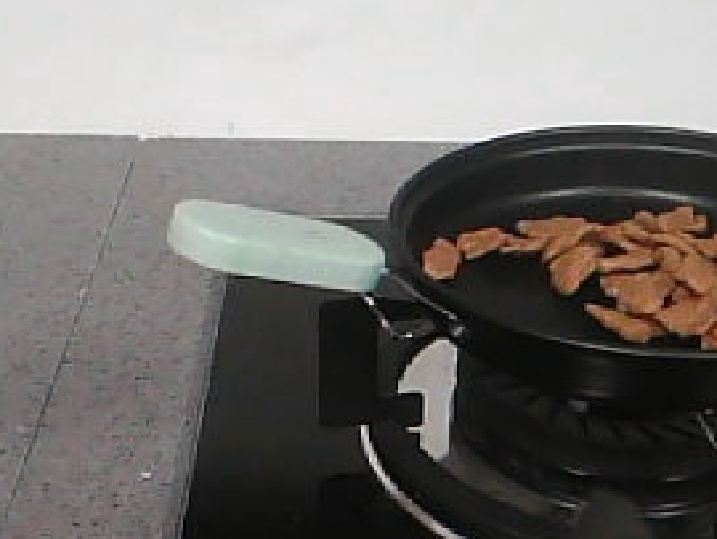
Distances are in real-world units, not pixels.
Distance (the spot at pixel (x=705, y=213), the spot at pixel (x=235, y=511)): 19.9 cm
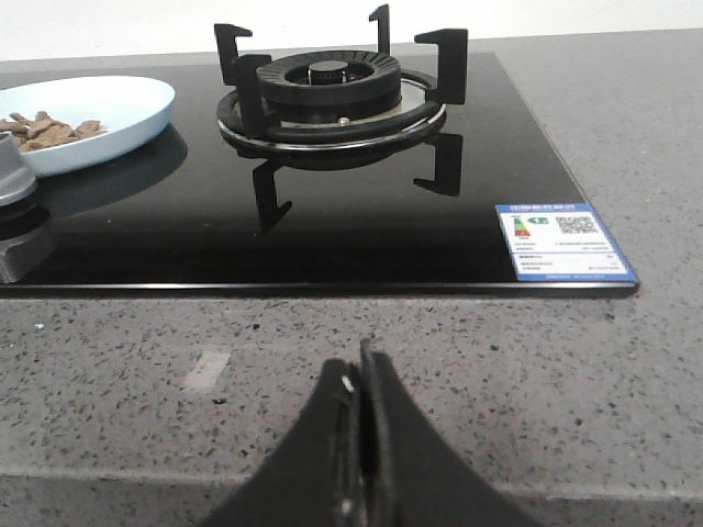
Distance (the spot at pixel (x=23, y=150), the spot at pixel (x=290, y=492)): 35.5 cm
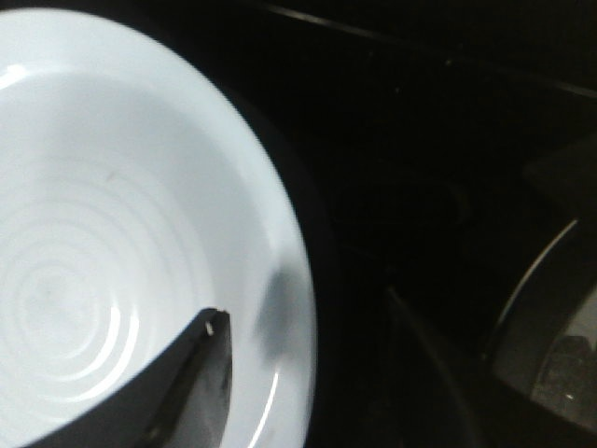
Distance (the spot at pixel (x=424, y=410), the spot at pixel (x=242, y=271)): 6.9 cm
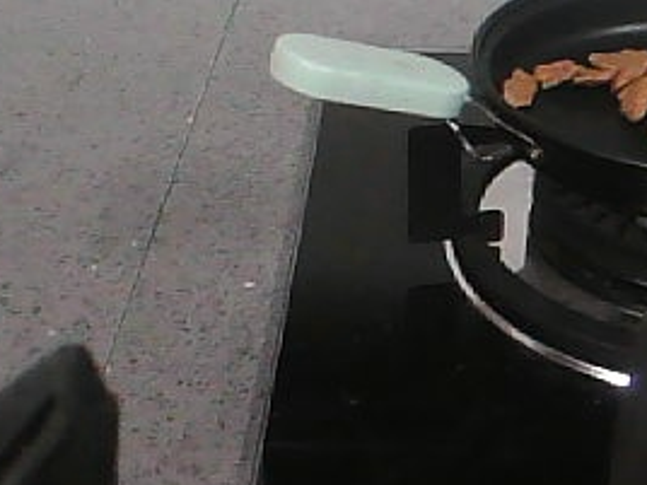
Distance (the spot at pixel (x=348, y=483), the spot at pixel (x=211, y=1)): 37.3 cm
